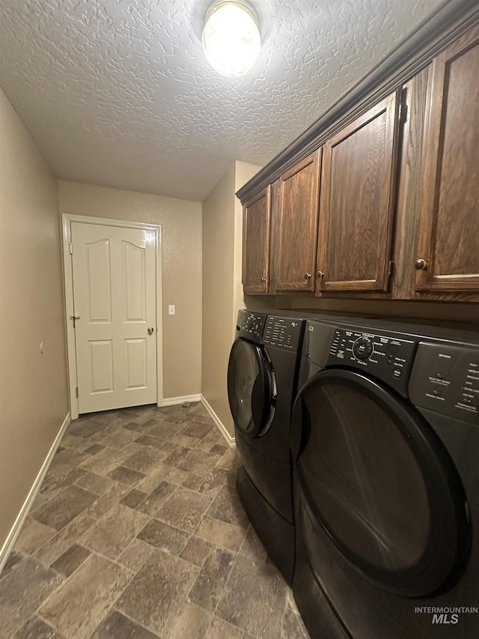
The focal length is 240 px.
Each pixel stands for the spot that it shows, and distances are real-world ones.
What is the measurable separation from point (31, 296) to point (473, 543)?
2344 millimetres

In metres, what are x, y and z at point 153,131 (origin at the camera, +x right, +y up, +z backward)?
(-0.58, 1.28, -1.65)

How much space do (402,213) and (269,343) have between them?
2.54 feet

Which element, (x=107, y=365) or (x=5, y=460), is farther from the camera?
(x=107, y=365)

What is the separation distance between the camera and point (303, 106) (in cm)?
143

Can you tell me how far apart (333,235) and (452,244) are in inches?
20.1

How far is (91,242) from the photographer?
8.26 feet

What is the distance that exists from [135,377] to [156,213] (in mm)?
1897

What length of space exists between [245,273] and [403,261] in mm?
1263

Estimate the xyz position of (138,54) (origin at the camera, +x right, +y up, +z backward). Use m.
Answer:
(-0.46, 1.22, -1.12)

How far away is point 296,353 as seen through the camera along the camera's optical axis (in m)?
1.10

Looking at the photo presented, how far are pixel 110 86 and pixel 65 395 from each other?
2.61m

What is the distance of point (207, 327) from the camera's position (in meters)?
2.82

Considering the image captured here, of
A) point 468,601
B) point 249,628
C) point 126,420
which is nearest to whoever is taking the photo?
point 468,601

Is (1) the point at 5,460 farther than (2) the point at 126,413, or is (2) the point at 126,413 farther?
(2) the point at 126,413

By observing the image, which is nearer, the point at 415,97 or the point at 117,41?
the point at 415,97

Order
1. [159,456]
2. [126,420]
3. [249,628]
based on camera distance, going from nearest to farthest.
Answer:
[249,628] < [159,456] < [126,420]

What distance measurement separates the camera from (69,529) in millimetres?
1409

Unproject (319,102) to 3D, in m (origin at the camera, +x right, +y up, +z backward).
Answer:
(0.46, 1.25, -1.40)

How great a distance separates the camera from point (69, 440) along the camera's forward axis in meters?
2.26

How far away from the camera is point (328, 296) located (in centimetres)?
128

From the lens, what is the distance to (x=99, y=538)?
1.35 m

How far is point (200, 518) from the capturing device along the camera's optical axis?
149cm
